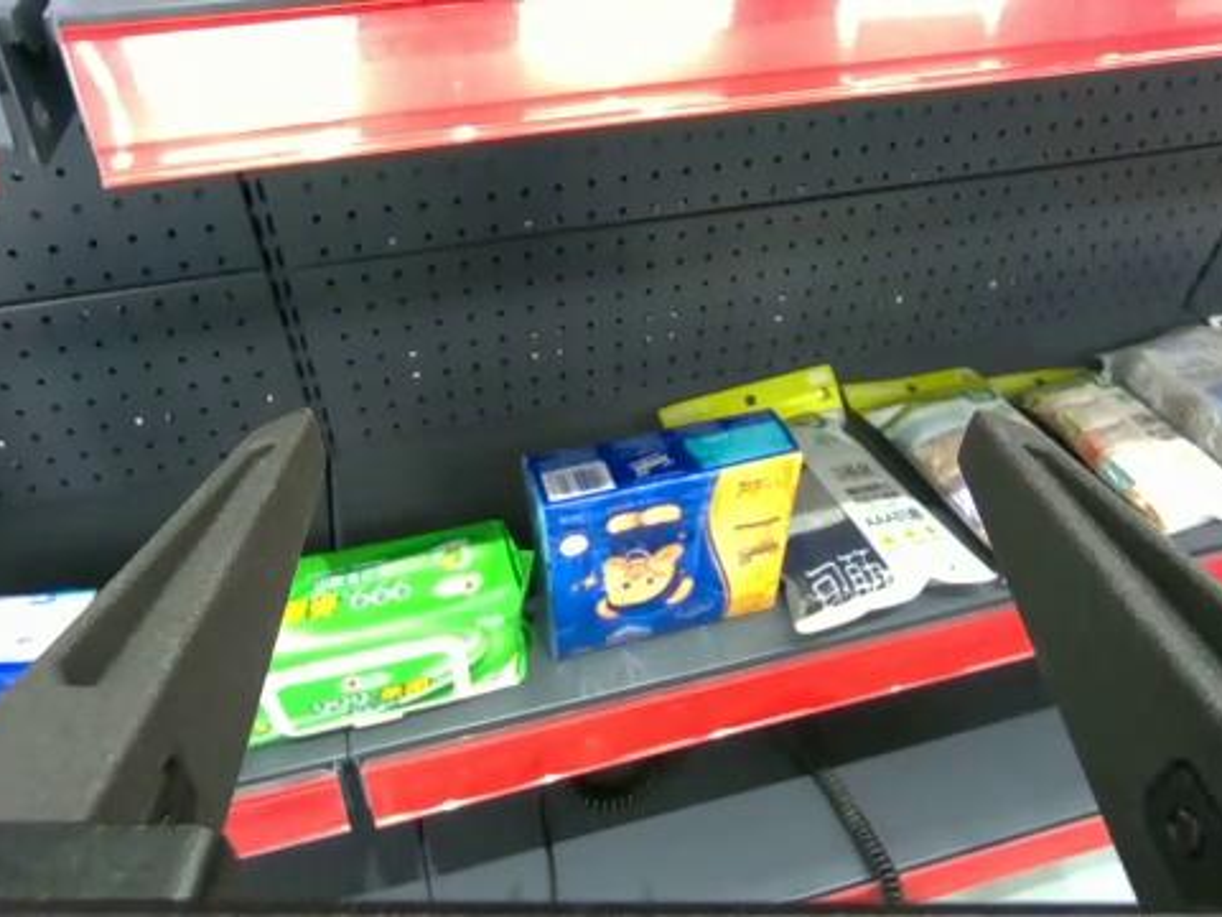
1. Estimate the camera's range to the shiny green soft pack. In meters, please. No need to be exact.
~0.46m
2. the hard blue card box broader than 0.4m
No
3. Give me the range from the camera to the hard blue card box. In meters, please. No need to be exact.
~0.49m
